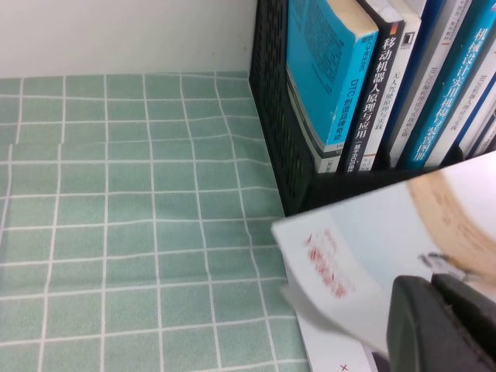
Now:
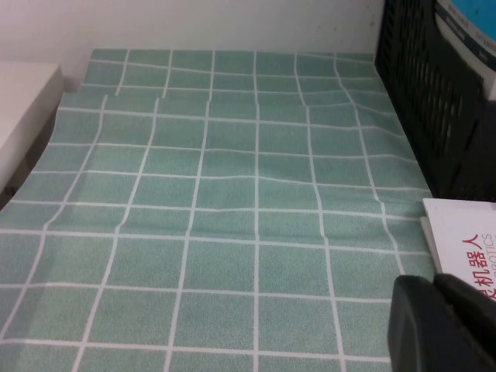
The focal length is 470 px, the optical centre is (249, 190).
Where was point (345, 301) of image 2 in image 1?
[223, 325]
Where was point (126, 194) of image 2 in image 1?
[46, 249]
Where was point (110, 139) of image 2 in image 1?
[22, 190]
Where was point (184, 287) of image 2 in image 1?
[106, 332]
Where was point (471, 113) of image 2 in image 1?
[307, 179]
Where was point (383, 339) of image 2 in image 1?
[247, 351]
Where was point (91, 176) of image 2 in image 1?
[12, 234]
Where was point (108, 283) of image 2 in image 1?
[46, 336]
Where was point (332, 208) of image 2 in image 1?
[213, 244]
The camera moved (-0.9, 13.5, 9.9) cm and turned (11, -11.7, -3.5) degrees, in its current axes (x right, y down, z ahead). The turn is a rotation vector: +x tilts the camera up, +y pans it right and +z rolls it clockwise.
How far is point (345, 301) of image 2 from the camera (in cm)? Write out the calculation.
Same point in image 1: (223, 325)
Lens distortion: small
Without the rotation = (223, 325) rotated by (-11, 11.7, 3.5) degrees = (310, 433)
Shift in y = 433 - 301 = 132 px
Pixels from centre = 433 - 190 = 243 px
Depth = (focal length · move down - pixels from centre · move ahead) / shift = (470 · 13.5 - 243 · 9.9) / 132 = (6345 - 2405.7) / 132 = 3939.3 / 132 = 29.8 cm
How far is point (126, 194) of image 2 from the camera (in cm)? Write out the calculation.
Same point in image 1: (46, 249)
Lens distortion: small
Without the rotation = (46, 249) rotated by (-11, 11.7, 3.5) degrees = (141, 328)
Shift in y = 328 - 194 = 134 px
Pixels from centre = 328 - 190 = 138 px
Depth = (focal length · move down - pixels from centre · move ahead) / shift = (470 · 13.5 - 138 · 9.9) / 134 = (6345 - 1366.2) / 134 = 4978.8 / 134 = 37.2 cm
